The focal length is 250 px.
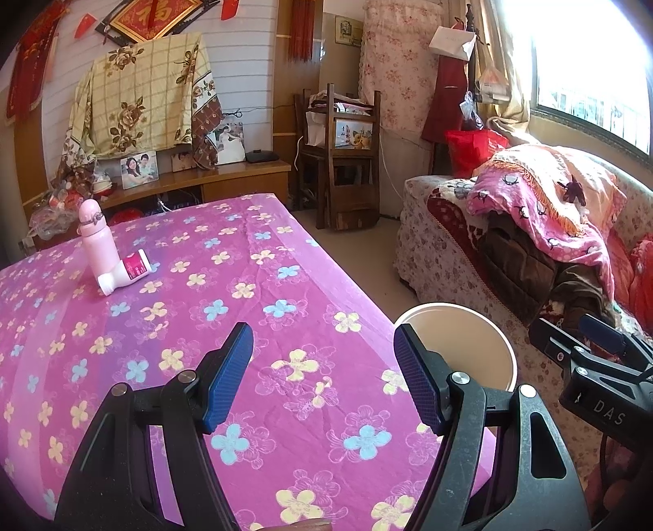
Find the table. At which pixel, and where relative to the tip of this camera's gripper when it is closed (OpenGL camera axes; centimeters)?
[261,286], offset (-9.7, 0.5, -25.4)

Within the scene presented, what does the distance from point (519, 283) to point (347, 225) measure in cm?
114.5

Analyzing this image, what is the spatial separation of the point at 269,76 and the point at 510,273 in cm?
176.6

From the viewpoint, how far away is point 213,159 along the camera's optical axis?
1.36 metres

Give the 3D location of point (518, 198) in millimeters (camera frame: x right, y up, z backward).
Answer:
(524, 184, -505)

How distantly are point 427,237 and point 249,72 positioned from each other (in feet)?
5.01

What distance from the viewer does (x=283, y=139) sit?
5.268 feet

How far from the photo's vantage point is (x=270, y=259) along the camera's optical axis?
0.45 meters

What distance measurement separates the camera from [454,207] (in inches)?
28.01

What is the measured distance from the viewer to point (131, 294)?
0.34 meters

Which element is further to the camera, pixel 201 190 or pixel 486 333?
pixel 201 190

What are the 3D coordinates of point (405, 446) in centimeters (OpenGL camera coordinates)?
(7.8, -17.0, -18.4)

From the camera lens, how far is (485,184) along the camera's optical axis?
0.59 m

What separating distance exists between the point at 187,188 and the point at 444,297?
1411mm

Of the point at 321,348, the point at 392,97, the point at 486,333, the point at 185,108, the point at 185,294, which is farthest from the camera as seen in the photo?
the point at 392,97

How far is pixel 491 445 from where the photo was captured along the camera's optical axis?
0.549ft

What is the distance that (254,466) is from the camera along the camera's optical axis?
16.4cm

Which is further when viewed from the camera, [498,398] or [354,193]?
[354,193]
